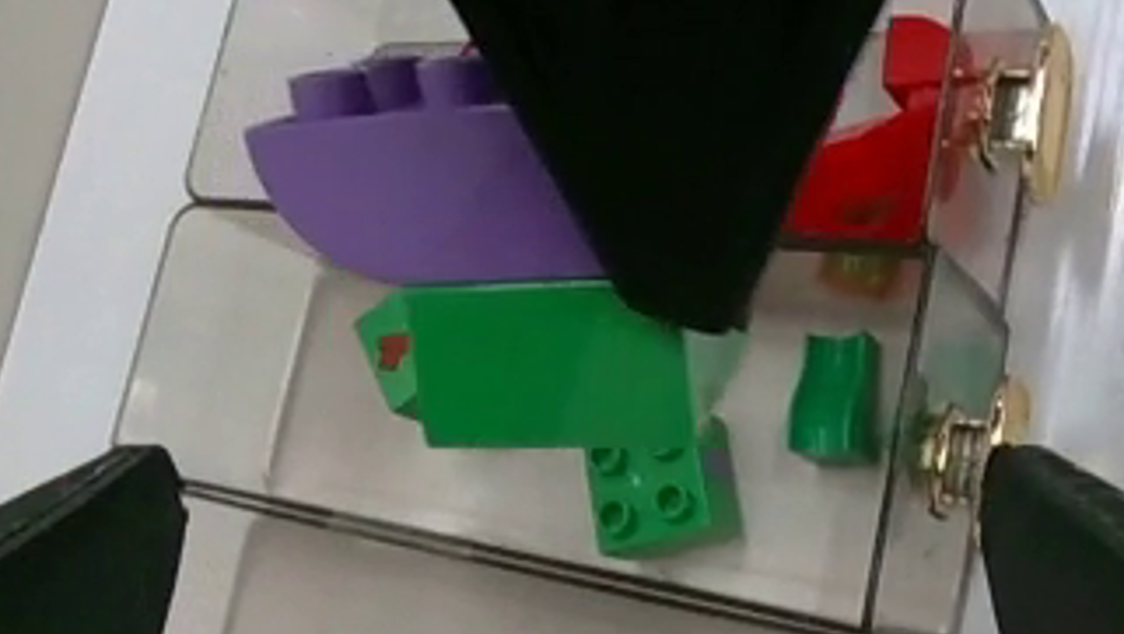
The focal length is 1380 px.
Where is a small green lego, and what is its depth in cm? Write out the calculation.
Location: (656, 499)
Edges: (594, 504), (731, 479)
Size in the image = √((731 - 594)² + (504 - 479)²) = 139 px
Real size ≈ 3.5 cm
Distance = focal length · real size / size in the image = 1380 · 3.5 / 139 = 34.7 cm
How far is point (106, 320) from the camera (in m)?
0.49
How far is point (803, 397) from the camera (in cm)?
33.4
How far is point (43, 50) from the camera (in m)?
0.51
